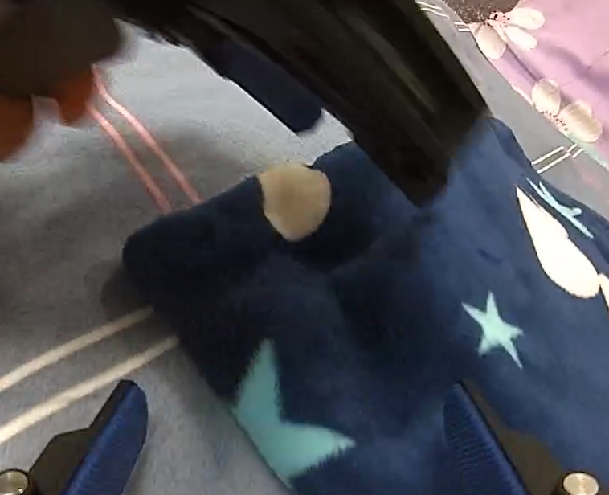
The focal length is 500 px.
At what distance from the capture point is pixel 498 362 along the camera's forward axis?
15.2cm

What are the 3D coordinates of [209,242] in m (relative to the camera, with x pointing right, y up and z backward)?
(-0.030, 0.002, -0.152)

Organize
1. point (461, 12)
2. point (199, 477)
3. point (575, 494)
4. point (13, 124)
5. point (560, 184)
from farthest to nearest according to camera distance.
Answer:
1. point (461, 12)
2. point (560, 184)
3. point (199, 477)
4. point (13, 124)
5. point (575, 494)

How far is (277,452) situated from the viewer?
13.1cm

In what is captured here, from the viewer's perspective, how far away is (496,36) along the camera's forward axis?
3.052 ft

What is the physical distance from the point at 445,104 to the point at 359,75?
0.071ft

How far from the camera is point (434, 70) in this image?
0.287ft

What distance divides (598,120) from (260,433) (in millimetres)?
1020

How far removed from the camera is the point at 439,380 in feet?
0.491

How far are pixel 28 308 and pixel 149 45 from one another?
0.168 m

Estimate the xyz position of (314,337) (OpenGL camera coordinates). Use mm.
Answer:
(3, -27, -146)

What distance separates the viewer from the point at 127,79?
0.209m

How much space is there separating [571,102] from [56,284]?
1.031 meters

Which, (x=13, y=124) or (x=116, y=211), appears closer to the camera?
(x=13, y=124)

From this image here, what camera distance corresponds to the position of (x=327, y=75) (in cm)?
8.3

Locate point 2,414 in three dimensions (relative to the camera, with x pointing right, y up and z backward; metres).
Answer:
(-0.077, -0.042, -0.103)

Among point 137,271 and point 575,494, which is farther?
point 137,271

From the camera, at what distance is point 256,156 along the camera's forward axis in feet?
0.704

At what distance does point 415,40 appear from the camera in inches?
3.25

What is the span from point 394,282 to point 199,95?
133 mm

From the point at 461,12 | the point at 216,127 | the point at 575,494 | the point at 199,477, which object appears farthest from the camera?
the point at 461,12

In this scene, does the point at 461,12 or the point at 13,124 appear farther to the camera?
the point at 461,12

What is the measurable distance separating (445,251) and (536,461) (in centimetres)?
9.9
